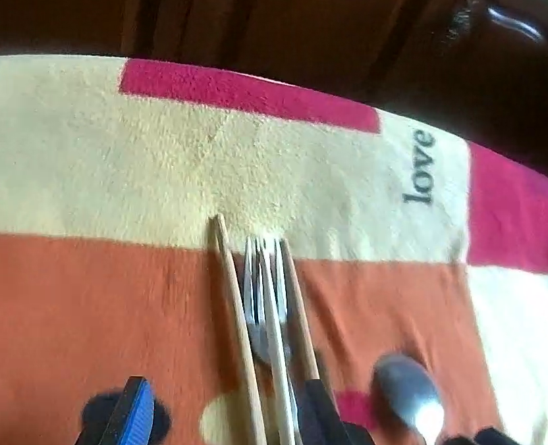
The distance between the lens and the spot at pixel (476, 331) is 24.1 centimetres.
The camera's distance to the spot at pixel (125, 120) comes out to 20.4 centimetres.
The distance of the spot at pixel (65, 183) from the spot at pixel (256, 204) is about 10.4 centimetres.
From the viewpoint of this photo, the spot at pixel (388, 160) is 25.6 centimetres away.
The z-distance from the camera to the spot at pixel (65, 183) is 19.0 centimetres.
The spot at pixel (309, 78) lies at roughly 66.4 centimetres from the camera.
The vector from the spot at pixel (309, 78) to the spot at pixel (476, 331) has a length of 53.2 centimetres.
